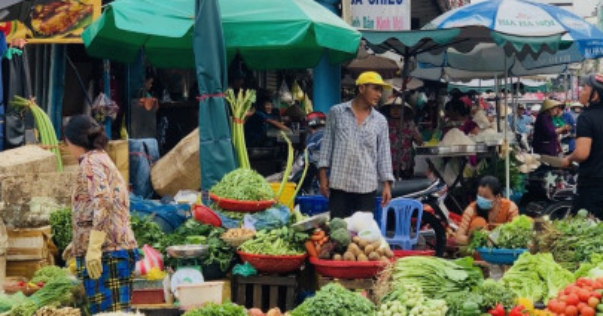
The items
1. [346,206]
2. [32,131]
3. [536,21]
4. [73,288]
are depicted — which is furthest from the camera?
[536,21]

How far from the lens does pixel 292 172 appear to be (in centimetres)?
1331

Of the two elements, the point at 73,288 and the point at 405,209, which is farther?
the point at 405,209

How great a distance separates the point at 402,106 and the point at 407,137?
121 centimetres

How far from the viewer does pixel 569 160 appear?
38.9 feet

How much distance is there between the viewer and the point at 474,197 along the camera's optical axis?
15.6m

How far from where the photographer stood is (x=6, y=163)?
1090 cm

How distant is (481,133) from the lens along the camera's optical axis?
1637 centimetres

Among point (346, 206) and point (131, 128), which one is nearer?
point (346, 206)

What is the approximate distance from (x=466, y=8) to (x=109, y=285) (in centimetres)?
1020

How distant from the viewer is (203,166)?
36.2 ft

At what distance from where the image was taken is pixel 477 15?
1630 centimetres

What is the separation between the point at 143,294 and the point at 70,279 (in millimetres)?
926

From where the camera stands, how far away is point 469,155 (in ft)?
50.7

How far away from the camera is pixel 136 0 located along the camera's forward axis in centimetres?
1177

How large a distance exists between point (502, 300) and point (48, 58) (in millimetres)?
9988

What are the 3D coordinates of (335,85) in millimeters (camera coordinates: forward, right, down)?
(17127, 513, -1084)

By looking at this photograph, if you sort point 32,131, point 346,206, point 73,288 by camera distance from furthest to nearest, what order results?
1. point 32,131
2. point 346,206
3. point 73,288

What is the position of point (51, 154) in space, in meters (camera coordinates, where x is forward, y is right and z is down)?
(11.46, -2.54, -0.04)

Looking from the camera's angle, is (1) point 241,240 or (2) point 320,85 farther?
(2) point 320,85

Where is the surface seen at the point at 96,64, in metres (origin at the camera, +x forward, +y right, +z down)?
(17.37, -3.15, -1.43)

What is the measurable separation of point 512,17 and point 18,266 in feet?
27.6

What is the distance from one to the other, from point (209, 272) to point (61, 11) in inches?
256
